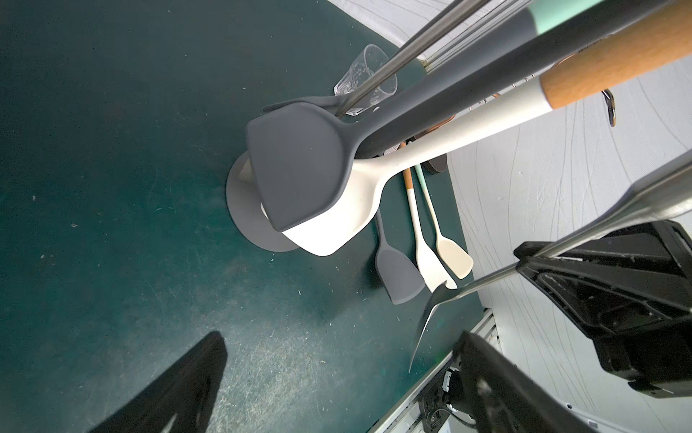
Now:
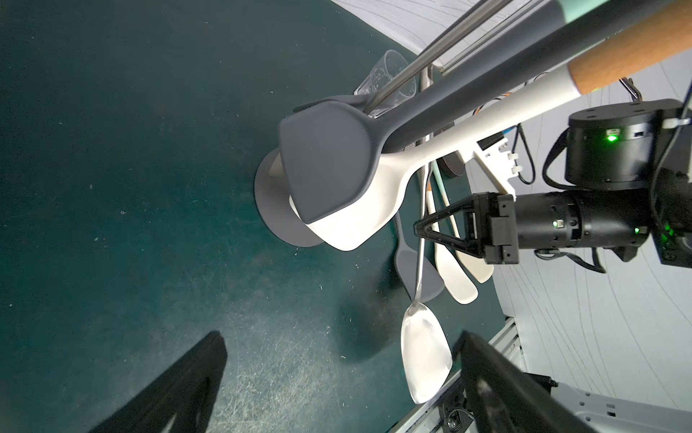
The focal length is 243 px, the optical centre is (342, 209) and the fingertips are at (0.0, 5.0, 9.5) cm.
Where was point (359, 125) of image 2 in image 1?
[331, 129]
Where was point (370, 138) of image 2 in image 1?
[342, 143]
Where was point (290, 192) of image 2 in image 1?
[261, 199]
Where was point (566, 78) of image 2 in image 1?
[538, 92]
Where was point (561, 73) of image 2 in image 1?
[532, 87]
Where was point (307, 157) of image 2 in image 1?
[275, 165]
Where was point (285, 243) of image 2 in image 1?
[260, 248]
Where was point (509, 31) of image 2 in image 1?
[489, 28]
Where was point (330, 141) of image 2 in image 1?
[299, 149]
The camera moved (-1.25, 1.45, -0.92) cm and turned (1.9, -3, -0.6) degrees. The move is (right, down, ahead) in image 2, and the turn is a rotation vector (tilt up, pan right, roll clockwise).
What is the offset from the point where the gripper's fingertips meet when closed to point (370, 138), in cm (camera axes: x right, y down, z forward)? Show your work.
In image 1: (342, 143)
Lens distortion: small
Corrected for the turn = (342, 143) rotated by (-1.9, 3, 0.6) degrees = (355, 152)
Parallax in x = 355 - 370 = -15 px
Pixels from centre = 355 - 342 = 13 px
Depth = (focal length * move right - pixels from centre * move ahead) / parallax = (243 * (-1.25) - 13 * (-0.92)) / (-15) = (-303.75 - (-11.96)) / (-15) = -291.79 / (-15) = 19.5 cm
Right of the camera ~ 2.3 cm
Down from the camera ~ -5.4 cm
From the fingertips = (right, down, depth) - fingertips = (2.3, -5.4, 19.5) - (0.0, 5.0, 9.5) = (2.3, -10.4, 10.0) cm
Is that point where the fingertips would close? no
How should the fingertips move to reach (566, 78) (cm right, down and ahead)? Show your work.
In image 1: (538, 92)
Lens distortion: small
Corrected for the turn = (538, 92) rotated by (-1.9, 3, 0.6) degrees = (558, 99)
Parallax in y = 99 - 78 = 21 px
Pixels from centre = 99 - 209 = -110 px
Depth = (focal length * move down - pixels from centre * move ahead) / parallax = (243 * 1.45 - (-110) * (-0.92)) / 21 = (352.35 - 101.2) / 21 = 251.15 / 21 = 12.0 cm
Right of the camera ~ 11.2 cm
Down from the camera ~ -6.1 cm
From the fingertips = (right, down, depth) - fingertips = (11.2, -6.1, 12.0) - (0.0, 5.0, 9.5) = (11.2, -11.1, 2.5) cm
Is that point where the fingertips would close? no
